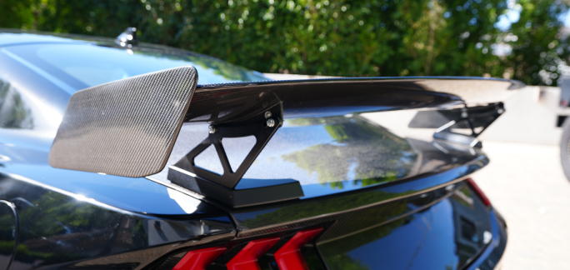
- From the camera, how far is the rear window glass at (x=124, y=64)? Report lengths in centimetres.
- 184.6 centimetres
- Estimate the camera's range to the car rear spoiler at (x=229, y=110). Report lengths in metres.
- 1.161 metres
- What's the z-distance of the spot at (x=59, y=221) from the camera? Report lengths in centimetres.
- 130.0 centimetres
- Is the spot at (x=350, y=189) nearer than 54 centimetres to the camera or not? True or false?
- False
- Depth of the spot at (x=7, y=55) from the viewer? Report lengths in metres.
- 1.814 metres
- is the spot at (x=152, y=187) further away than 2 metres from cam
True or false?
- False
